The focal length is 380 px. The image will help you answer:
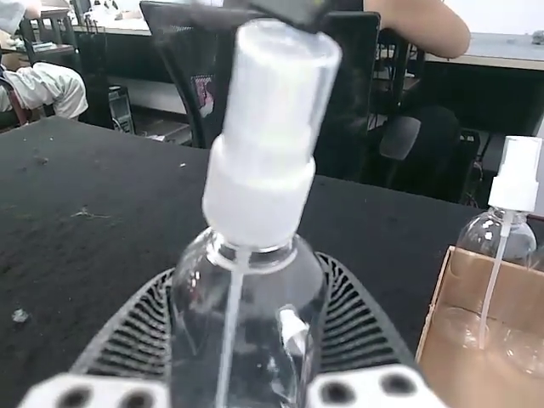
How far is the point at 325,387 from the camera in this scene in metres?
0.076

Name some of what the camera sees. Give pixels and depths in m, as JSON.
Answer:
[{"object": "bottle", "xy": [247, 332], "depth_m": 0.102}, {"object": "box", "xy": [459, 289], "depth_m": 0.301}]

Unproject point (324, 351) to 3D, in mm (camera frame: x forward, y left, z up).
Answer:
(94, -14, -37)

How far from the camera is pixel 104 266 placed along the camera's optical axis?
387 millimetres

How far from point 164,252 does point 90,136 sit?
390 mm

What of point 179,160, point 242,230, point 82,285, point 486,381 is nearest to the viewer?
point 242,230

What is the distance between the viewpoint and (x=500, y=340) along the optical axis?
29.2 centimetres

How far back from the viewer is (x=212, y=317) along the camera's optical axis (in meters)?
0.102

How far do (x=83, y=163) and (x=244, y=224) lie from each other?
22.72 inches

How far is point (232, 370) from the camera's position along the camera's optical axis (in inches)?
4.15

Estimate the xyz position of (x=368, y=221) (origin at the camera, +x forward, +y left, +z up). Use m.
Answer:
(0.444, -0.117, -0.024)

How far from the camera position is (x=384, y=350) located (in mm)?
88

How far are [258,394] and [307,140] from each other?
0.238 ft

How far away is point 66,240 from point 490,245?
0.405 metres

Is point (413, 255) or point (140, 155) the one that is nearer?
point (413, 255)

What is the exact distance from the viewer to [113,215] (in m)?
0.466

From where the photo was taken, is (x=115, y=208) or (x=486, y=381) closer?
(x=486, y=381)

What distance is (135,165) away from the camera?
0.583m
